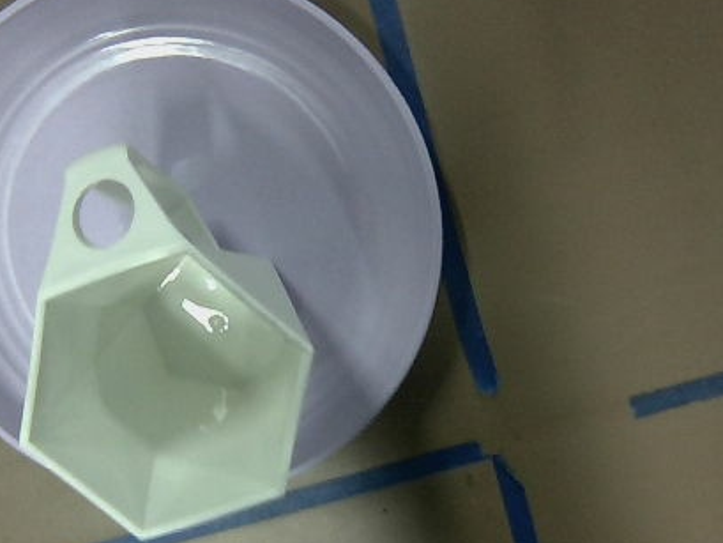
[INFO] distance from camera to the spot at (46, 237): 322 mm
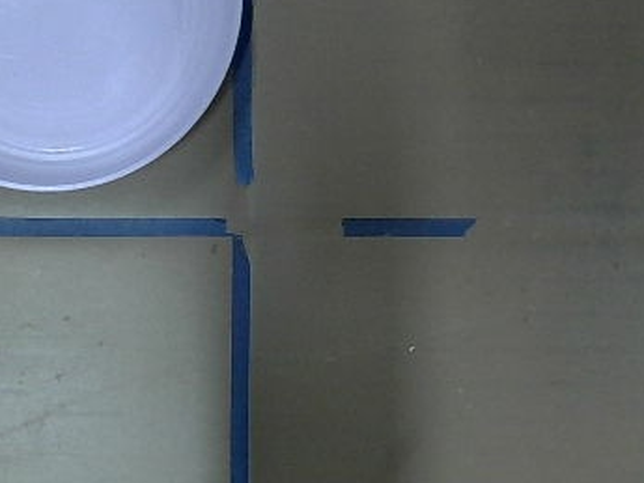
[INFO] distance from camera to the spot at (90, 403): 473 mm
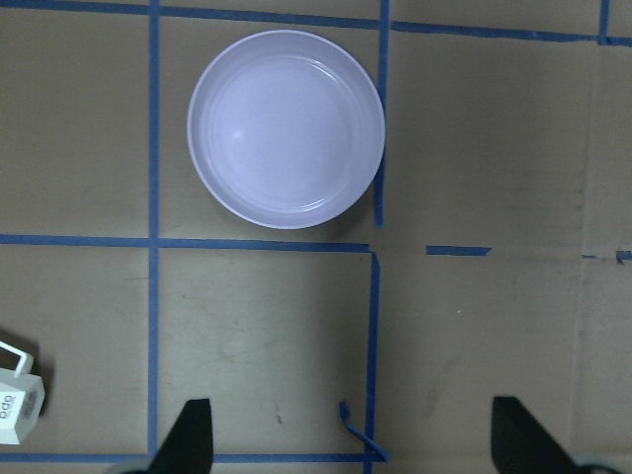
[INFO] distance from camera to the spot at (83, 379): 495 mm
